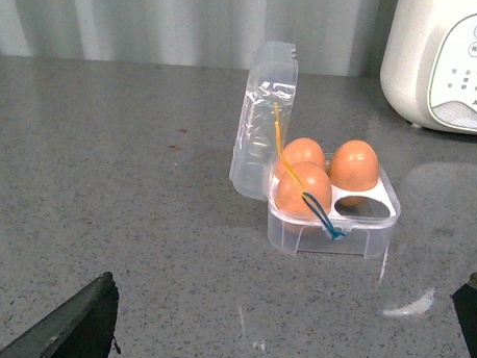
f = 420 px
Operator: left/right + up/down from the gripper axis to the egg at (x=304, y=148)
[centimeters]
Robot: 3.7 to the right / 6.3 down
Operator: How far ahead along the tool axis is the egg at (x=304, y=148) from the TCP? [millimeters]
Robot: 239
